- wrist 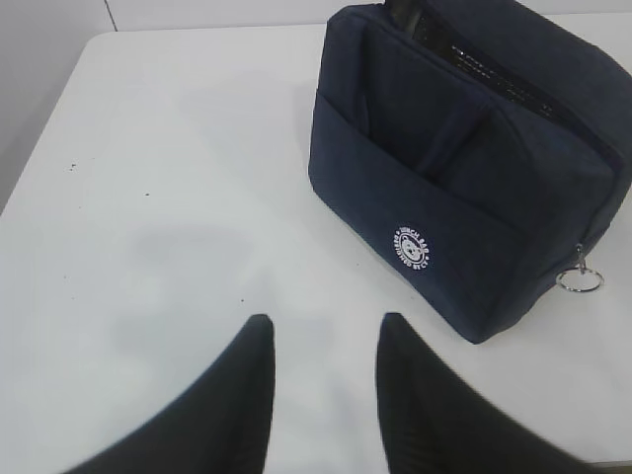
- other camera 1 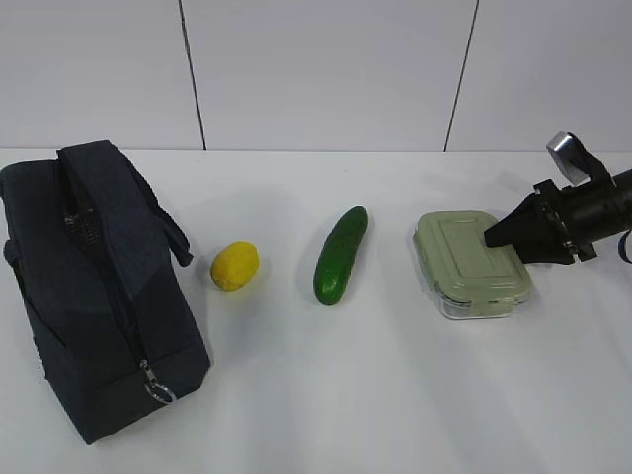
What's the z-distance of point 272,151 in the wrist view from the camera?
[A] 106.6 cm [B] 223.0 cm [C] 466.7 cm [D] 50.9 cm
D
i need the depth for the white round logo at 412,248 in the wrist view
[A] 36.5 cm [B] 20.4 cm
A
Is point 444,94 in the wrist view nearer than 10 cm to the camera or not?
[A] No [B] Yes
A
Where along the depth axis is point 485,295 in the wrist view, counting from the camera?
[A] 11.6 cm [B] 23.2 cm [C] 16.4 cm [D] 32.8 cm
D
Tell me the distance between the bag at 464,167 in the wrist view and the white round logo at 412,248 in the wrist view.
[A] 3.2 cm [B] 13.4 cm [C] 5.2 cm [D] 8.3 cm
D
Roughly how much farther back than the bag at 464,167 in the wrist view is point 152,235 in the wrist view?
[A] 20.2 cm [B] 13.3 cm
B
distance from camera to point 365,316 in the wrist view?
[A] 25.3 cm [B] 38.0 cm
B
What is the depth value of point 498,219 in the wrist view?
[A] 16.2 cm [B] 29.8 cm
B
